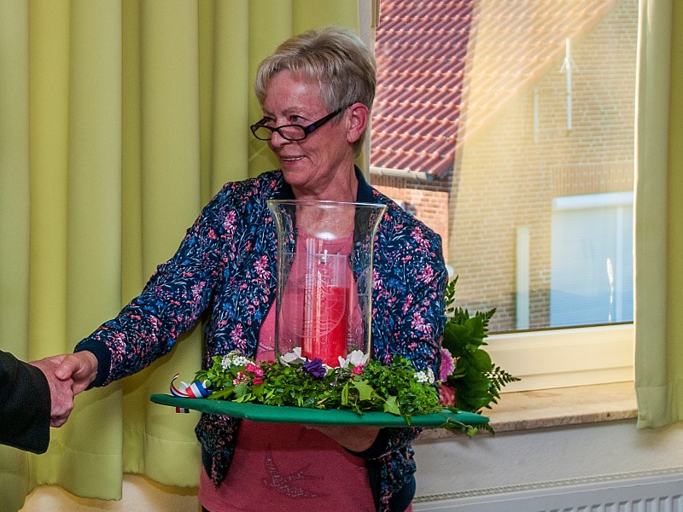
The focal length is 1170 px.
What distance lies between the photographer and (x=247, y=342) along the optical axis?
2105mm

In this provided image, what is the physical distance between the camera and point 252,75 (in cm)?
238

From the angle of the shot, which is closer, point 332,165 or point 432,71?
point 332,165

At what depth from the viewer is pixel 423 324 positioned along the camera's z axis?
2.06m

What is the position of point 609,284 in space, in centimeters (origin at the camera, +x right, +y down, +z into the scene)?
(70, 7, 321)

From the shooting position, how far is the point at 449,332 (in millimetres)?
2386

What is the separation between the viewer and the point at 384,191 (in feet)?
9.70

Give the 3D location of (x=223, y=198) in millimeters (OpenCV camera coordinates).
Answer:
(-224, -109, 2202)

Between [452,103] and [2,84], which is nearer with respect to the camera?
[2,84]

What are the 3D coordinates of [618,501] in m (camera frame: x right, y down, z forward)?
(0.64, 0.58, 2.85)

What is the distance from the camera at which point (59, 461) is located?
2271 mm

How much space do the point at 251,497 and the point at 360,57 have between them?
2.68 feet

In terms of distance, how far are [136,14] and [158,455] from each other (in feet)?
2.91

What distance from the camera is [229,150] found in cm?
237

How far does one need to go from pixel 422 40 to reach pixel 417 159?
0.30 metres

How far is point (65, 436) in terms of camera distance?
226 cm

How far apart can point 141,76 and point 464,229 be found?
3.44 ft

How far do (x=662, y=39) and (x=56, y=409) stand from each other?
1.69 meters

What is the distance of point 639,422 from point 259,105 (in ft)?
4.01

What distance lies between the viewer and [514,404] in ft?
9.62

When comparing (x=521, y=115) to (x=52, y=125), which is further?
(x=521, y=115)
